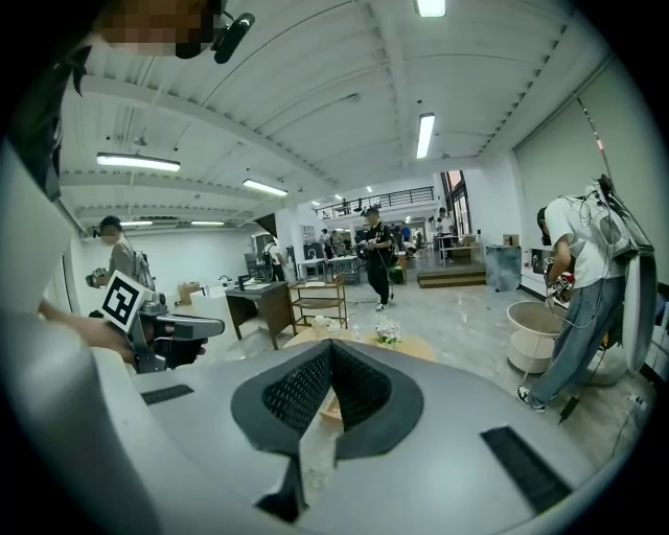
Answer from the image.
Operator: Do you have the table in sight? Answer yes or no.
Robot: Yes
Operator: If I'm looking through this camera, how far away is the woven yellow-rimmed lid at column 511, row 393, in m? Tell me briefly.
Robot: I can't see the woven yellow-rimmed lid here.
